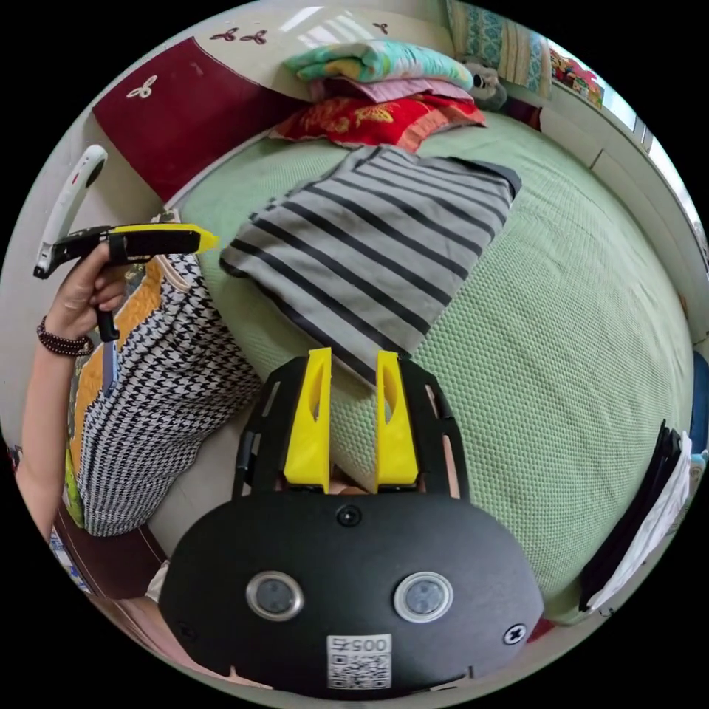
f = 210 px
Operator: In three-dimensional space, how far apart are point <223, 442> and point <205, 425>? Measure in mm. Answer in JSON.
Robot: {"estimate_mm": 172}
Operator: How much distance separates the camera from point <516, 482>? Measure in mm. Answer in JSON.
Robot: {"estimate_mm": 155}
Operator: Tell me: point <334, 438> or point <267, 309>, which is nearer the camera? Answer in JSON.
Robot: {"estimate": "point <334, 438>"}
Operator: Depth reading at point <223, 442>? Measure in mm. Answer in JSON.
Robot: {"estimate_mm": 673}
Operator: what is distance of point <492, 253> to the camera
Measure in mm. Answer in JSON.
Robot: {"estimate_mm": 203}
Operator: Which is nearer to the camera, would you say: point <205, 425> or point <487, 241>? Answer in JSON.
Robot: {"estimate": "point <487, 241>"}
Operator: How far is point <267, 309> away from point <487, 241>? Measure in mm. Answer in JSON.
Robot: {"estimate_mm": 293}
